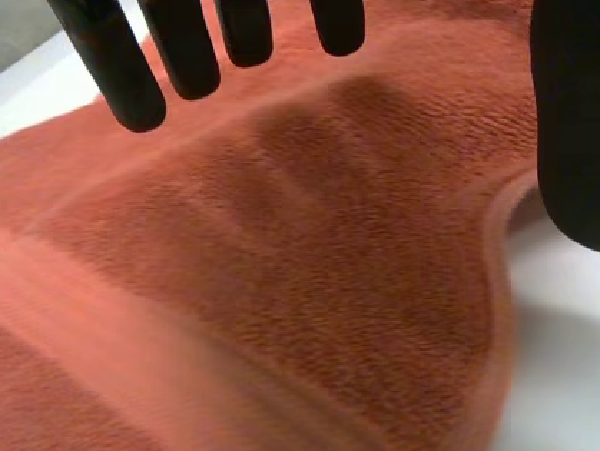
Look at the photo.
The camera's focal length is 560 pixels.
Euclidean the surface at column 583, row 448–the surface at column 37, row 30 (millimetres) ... 761
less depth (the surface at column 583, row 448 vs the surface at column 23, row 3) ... surface at column 583, row 448
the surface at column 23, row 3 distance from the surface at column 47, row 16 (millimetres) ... 30
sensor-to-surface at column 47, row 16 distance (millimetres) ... 714
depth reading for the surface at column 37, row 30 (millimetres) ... 713
